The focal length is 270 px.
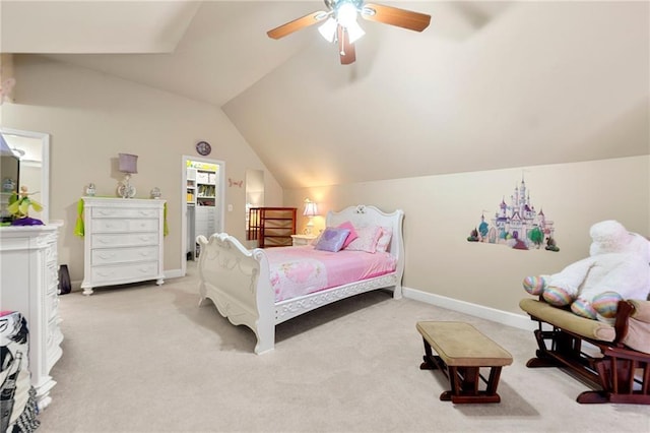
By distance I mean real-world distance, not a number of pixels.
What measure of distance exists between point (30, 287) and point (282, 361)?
1.55m

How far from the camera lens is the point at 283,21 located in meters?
2.69

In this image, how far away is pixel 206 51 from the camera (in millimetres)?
3141

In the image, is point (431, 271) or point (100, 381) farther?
point (431, 271)

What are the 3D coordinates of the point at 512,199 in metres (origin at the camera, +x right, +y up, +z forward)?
(1.95, 0.17, 2.78)

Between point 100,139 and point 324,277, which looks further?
point 100,139

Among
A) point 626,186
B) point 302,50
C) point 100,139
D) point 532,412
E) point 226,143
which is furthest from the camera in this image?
point 226,143

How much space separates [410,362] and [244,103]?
14.3ft

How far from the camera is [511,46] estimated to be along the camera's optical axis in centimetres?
204

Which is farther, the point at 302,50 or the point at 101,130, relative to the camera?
the point at 101,130

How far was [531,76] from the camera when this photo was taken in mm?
2104

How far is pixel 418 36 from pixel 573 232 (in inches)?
88.0

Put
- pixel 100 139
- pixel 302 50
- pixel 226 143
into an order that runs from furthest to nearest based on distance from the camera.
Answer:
pixel 226 143 > pixel 100 139 > pixel 302 50

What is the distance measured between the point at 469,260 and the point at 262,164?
4176 mm

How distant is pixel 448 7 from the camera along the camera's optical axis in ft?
6.72

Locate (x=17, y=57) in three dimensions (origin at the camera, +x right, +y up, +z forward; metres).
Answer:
(-3.74, 1.93, 3.24)

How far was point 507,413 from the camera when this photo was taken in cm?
153

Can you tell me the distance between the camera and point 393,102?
2939 mm

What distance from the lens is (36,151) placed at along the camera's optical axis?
360 cm

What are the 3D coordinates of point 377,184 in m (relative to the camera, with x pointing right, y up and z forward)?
(0.80, 0.49, 4.05)

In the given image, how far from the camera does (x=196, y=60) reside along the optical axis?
3346 mm

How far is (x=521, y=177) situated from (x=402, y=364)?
86.2 inches

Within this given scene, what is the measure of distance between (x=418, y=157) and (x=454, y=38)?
134cm
